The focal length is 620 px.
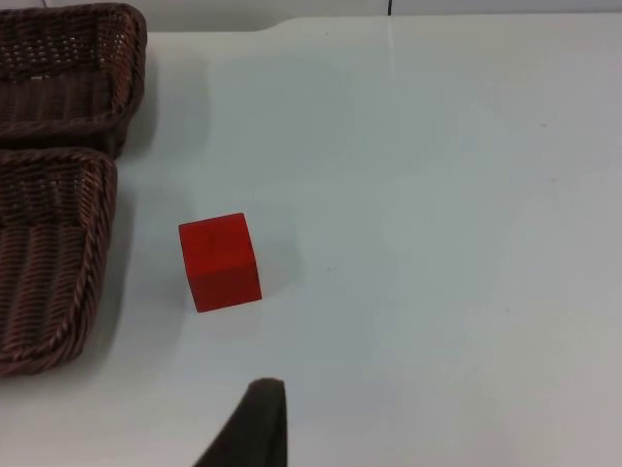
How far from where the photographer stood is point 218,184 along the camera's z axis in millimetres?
553

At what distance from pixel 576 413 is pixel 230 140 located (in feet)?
1.22

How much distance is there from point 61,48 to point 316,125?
26.6 cm

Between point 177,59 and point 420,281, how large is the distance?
14.98 inches

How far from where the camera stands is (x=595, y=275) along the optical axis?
18.81 inches

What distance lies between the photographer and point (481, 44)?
0.69 meters

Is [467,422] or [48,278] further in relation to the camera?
[48,278]

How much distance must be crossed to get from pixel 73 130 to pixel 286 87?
22.9 cm

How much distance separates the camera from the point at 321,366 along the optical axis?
0.43 metres

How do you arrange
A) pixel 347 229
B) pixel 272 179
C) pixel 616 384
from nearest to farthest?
pixel 616 384, pixel 347 229, pixel 272 179

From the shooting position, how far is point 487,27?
71.2 cm

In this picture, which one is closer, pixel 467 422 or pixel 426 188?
pixel 467 422

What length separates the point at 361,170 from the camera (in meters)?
0.56

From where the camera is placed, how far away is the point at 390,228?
0.51 m

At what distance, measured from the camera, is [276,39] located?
0.70 metres

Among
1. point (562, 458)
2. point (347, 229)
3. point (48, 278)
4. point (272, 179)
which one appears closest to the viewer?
point (562, 458)

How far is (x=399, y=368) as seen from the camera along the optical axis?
0.43 m

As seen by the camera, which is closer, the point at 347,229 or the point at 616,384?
the point at 616,384

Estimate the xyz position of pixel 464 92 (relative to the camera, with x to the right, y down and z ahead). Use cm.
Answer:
(15.4, -14.2, 63.3)

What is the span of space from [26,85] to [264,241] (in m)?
0.31

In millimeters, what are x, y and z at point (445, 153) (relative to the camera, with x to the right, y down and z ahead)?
(124, -73, 574)

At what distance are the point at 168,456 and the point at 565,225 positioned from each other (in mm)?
354

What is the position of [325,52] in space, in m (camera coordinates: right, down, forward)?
(0.016, -0.197, 0.687)
